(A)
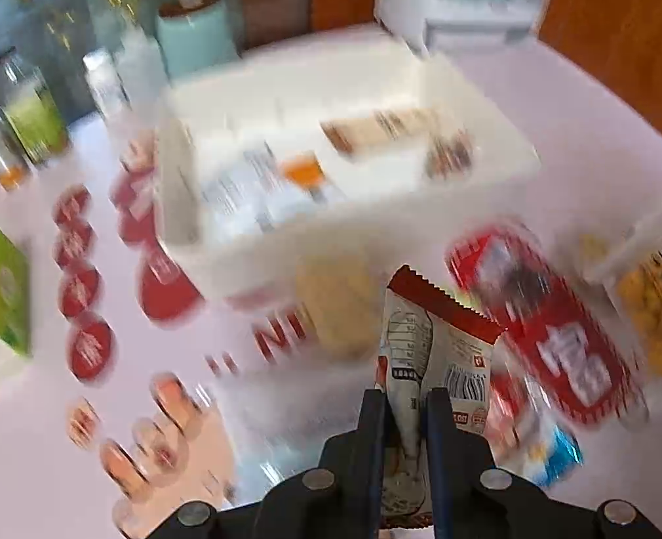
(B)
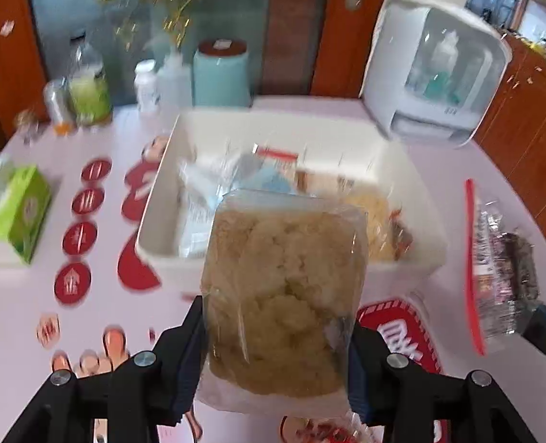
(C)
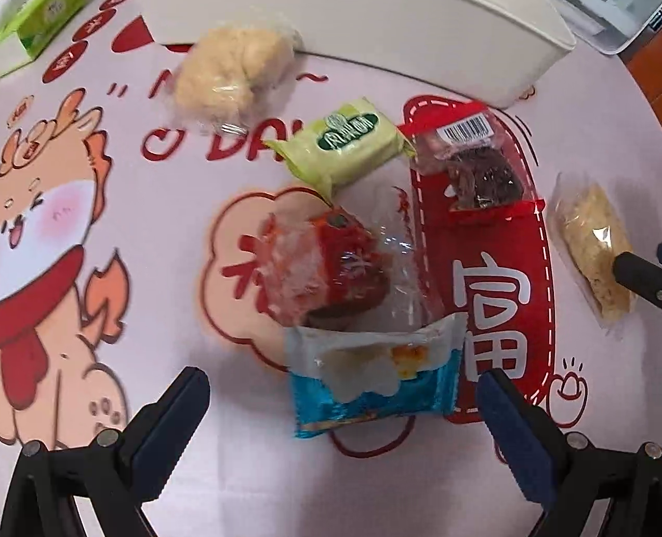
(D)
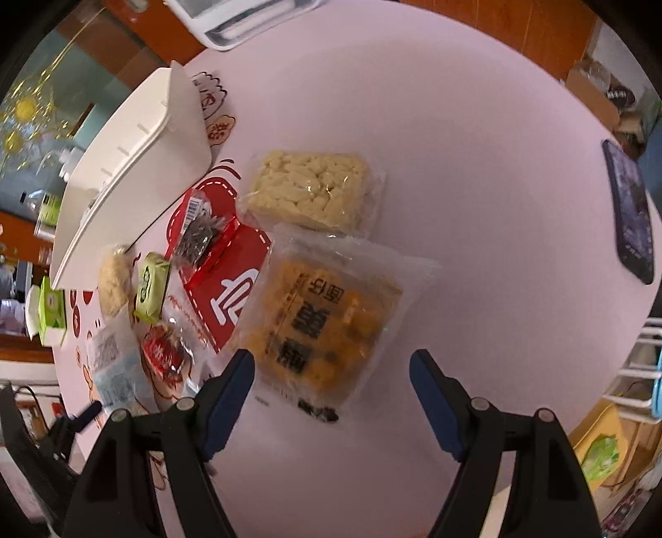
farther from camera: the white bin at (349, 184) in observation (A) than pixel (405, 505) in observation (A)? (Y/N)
Y.

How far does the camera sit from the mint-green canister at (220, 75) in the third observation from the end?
I'd estimate 457 millimeters.

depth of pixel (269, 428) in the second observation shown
Its depth is about 232 millimeters.

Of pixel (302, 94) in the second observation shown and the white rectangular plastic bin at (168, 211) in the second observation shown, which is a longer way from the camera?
Pixel (302, 94) in the second observation shown is further away.

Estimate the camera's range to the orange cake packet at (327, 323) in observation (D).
Close to 130 millimeters.

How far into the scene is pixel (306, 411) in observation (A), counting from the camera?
Roughly 259 millimeters.

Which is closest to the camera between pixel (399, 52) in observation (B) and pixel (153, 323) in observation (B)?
It's pixel (153, 323) in observation (B).

